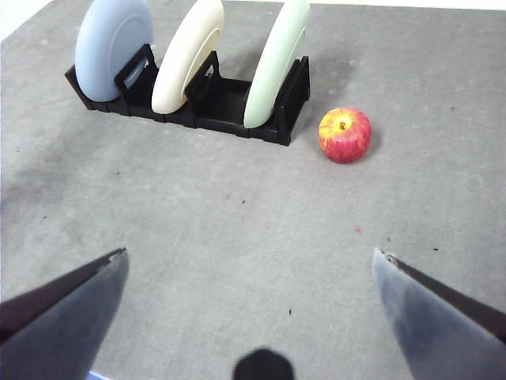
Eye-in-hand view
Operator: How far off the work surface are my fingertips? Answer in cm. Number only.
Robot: 28.7
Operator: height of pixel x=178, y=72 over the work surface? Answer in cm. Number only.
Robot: 12.4
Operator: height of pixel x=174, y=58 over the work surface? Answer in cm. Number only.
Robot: 14.5
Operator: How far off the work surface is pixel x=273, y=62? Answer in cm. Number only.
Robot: 15.7
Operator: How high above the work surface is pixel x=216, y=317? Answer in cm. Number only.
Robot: 0.0
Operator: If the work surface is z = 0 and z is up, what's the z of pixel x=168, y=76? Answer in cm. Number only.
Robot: 12.4
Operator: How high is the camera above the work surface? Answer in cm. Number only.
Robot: 41.0
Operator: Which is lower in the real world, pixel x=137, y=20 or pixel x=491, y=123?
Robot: pixel x=491, y=123
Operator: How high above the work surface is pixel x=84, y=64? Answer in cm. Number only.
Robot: 13.2
